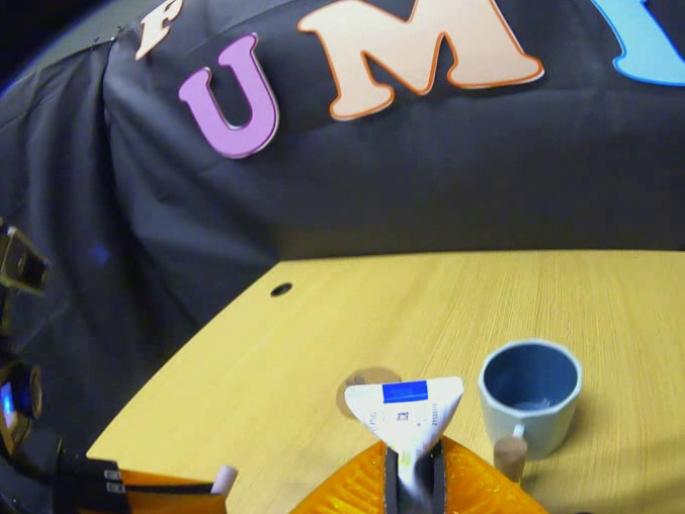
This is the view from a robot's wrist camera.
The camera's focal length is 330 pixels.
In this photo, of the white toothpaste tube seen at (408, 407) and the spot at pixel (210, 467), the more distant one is the spot at pixel (210, 467).
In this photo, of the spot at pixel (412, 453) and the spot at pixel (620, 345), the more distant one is the spot at pixel (620, 345).
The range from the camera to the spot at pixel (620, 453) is 145 millimeters.
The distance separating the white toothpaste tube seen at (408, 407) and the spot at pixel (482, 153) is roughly 492 millimeters.
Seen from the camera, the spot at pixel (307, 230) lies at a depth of 736 millimeters.
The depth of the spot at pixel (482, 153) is 478 millimeters.
